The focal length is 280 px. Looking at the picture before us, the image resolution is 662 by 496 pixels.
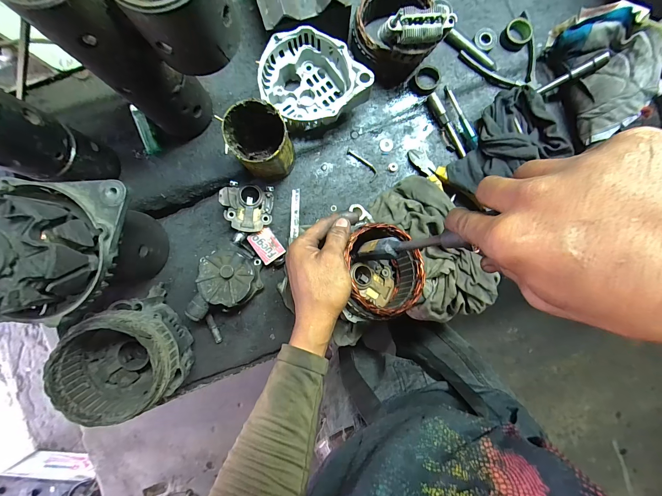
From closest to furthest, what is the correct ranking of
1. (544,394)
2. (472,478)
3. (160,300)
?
(472,478), (160,300), (544,394)

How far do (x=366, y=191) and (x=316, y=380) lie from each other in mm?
287

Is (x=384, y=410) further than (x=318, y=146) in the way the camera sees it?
No

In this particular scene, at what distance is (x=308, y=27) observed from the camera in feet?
1.24

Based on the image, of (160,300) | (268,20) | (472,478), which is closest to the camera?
(472,478)

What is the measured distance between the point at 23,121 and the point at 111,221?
0.478 feet

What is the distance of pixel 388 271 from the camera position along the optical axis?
407 millimetres

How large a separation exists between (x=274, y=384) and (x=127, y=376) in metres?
0.27

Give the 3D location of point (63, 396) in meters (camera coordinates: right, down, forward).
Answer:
(-0.319, 0.177, 0.333)

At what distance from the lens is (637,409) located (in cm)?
139.0

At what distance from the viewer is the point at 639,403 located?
139.9 centimetres

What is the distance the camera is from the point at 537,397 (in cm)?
130.7

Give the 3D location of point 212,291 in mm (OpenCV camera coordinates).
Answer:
(-167, 62, 394)

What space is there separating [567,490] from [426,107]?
47.4cm

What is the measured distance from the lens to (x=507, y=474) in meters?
0.25

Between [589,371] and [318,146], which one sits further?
[589,371]

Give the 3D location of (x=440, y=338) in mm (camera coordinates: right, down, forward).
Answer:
(251, 208, 639)

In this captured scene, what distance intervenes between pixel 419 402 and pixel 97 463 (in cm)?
166.2

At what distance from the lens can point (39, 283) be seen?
252mm

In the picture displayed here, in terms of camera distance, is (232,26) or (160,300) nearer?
(232,26)

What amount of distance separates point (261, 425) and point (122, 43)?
0.38m

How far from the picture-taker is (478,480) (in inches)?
9.98

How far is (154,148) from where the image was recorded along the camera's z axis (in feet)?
1.44
